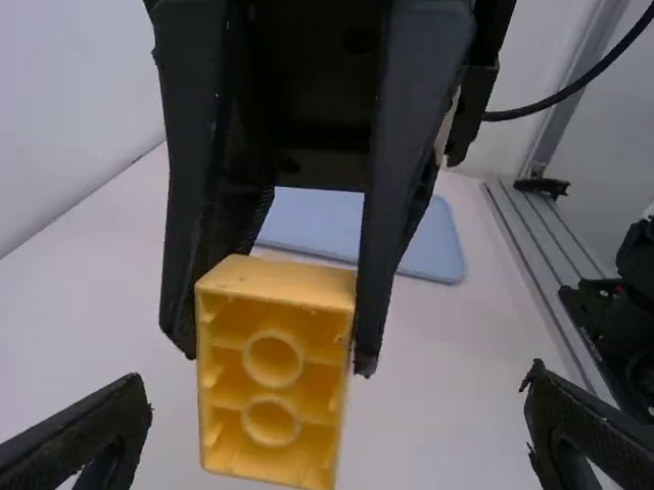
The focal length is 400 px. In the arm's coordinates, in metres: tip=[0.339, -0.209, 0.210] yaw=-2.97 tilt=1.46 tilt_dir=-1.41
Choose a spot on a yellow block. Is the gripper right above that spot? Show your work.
Yellow block: pixel (275, 374)
Where the gripper would land: (337, 393)
Offset right in the image: about -0.015 m
Offset up in the image: about -0.003 m
Image right, in the arm's axes = (cos(yaw), sin(yaw)) = (cos(-2.97), sin(-2.97)) = (-0.985, -0.171)
Image up, in the arm's axes = (-sin(yaw), cos(yaw)) = (0.171, -0.985)
Move = offset right * image right + offset up * image up = -0.015 * (-0.985, -0.171) + (-0.003) * (0.171, -0.985) = (0.014, 0.006) m
Goal = tip + move = (0.339, -0.209) + (0.014, 0.006) = (0.353, -0.203) m
Length of the move = sqrt(0.014^2 + 0.006^2) = 0.015 m
Lined up (within 0.02 m)? 0.015 < 0.02, so yes
